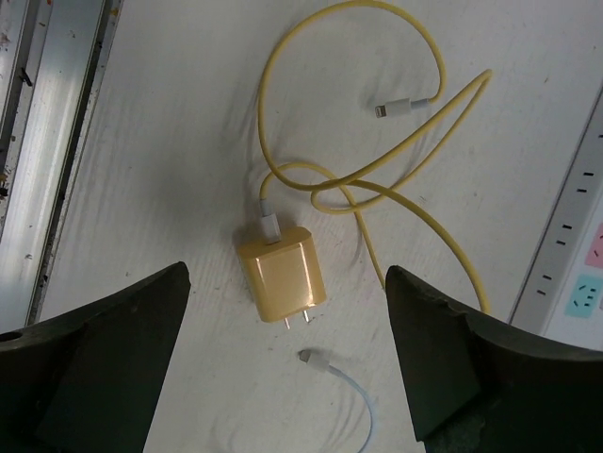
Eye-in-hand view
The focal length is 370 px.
If the picture were reflected across its vertical centre line, is the white power strip then to the left or right of the yellow plug?
left
Held up as a printed transparency and seen from its printed side, which side of the yellow plug would the white power strip be on, right or left?
right
